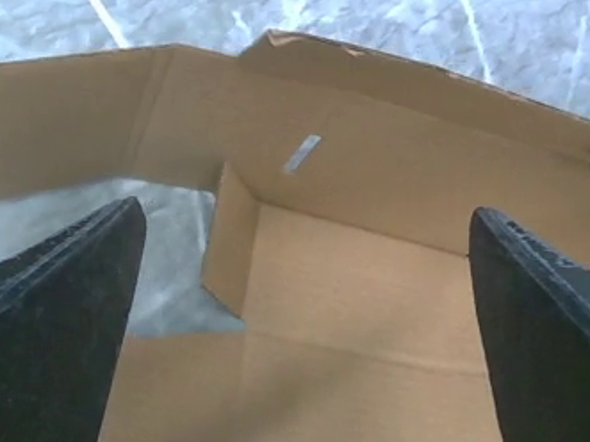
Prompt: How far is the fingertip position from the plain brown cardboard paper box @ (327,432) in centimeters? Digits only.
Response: 13.2

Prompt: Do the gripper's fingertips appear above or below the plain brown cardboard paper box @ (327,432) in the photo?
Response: above

